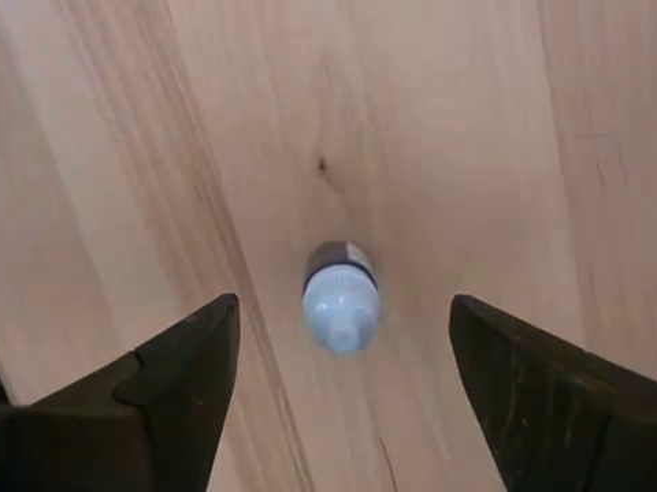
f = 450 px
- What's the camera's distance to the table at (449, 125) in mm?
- 121mm
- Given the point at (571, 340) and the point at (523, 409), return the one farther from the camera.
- the point at (571, 340)
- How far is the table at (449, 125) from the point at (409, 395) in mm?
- 82mm
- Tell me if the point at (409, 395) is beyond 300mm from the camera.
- no
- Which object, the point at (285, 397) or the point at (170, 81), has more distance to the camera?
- the point at (285, 397)
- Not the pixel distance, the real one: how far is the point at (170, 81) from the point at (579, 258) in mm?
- 125mm
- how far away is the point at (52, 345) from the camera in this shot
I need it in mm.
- 137mm
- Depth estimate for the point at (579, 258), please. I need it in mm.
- 128mm
